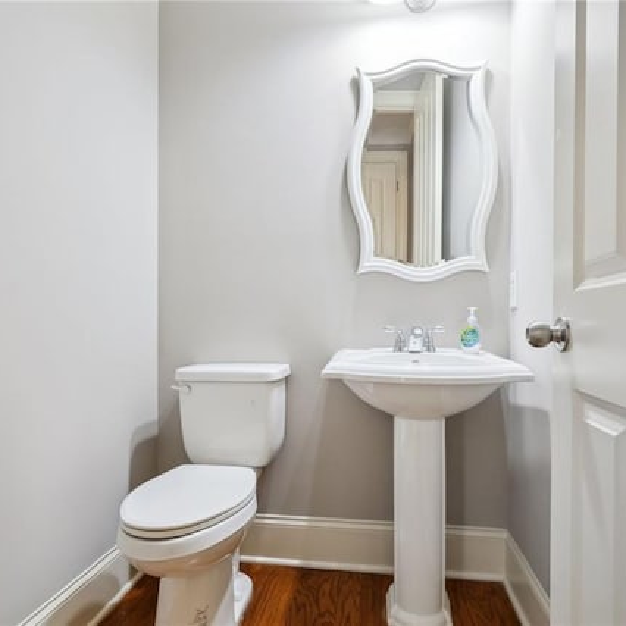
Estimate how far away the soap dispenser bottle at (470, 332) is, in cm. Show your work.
Edge pixels: (471, 306), (471, 352)
True span: about 16.8 cm
Span in the image = 352 - 306 = 46 px
Focal length: about 390 px
Distance = focal length * true span / span in the image = 390 * 16.8 / 46 = 142.4 cm
